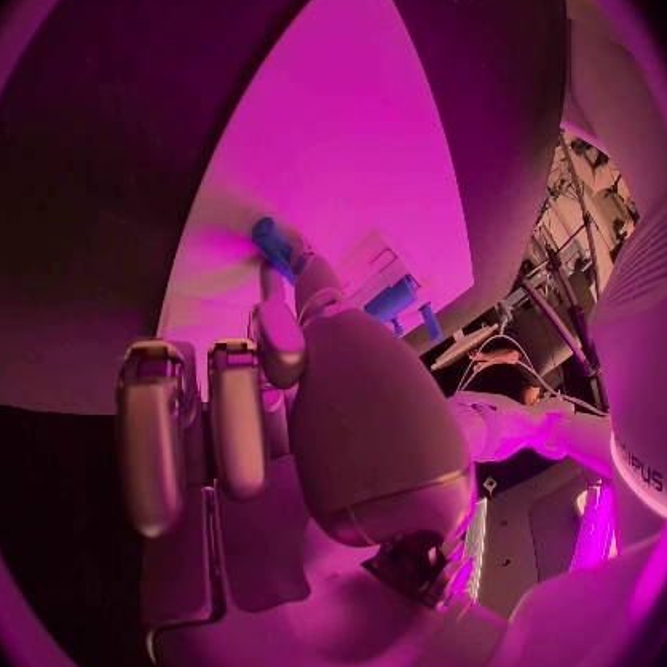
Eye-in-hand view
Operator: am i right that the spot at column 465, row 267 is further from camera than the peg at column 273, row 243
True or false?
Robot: True
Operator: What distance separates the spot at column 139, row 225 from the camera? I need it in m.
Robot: About 0.073 m.
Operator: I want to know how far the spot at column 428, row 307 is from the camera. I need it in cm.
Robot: Depth: 28.2 cm.
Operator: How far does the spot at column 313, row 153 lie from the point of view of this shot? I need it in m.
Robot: About 0.086 m.
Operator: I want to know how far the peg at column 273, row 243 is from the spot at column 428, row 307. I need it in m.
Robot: The distance is about 0.240 m.
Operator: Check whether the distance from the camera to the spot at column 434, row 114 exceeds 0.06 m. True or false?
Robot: True
